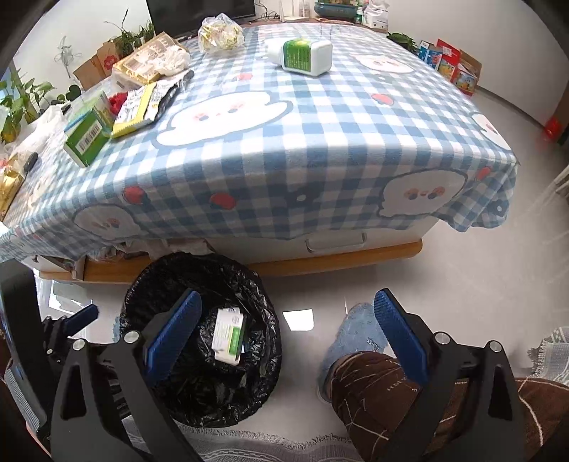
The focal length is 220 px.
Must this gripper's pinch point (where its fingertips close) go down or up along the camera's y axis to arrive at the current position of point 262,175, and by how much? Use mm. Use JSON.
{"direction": "up", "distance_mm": 77}

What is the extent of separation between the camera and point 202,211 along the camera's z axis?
0.183 meters

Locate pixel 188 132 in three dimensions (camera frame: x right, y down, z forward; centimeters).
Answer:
(-8.7, -8.5, 15.9)

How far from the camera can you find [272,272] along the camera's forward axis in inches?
15.88

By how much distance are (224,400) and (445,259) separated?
0.692 metres

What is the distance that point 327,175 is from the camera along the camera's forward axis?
16.0cm

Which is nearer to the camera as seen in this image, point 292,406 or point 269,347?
point 269,347

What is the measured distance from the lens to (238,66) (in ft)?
0.746

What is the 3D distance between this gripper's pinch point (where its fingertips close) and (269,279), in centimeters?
45.8

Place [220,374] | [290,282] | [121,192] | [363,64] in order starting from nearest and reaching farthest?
[121,192] → [363,64] → [220,374] → [290,282]

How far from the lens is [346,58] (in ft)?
0.775

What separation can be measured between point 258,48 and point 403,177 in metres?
0.316

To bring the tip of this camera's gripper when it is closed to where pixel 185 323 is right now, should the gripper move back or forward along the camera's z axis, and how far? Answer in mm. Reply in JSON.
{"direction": "back", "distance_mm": 42}

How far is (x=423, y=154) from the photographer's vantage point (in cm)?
14.6

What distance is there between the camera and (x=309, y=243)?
0.342 meters

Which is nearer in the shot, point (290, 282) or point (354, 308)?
point (354, 308)

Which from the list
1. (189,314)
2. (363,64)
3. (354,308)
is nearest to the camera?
(189,314)

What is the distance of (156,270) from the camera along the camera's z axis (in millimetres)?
319

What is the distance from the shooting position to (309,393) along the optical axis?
1.418 feet

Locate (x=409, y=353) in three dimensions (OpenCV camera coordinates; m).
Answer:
(0.047, 0.049, 0.068)

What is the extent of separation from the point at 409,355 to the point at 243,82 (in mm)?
270

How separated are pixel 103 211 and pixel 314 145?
20.9cm

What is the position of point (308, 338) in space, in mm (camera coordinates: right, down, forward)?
(46, 266, 501)

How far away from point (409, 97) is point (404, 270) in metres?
0.498

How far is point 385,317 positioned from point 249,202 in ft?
0.442

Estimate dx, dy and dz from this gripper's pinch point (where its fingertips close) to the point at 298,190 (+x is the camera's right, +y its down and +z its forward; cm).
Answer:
(0.6, -6.9, 4.3)

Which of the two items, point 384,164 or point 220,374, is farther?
point 220,374
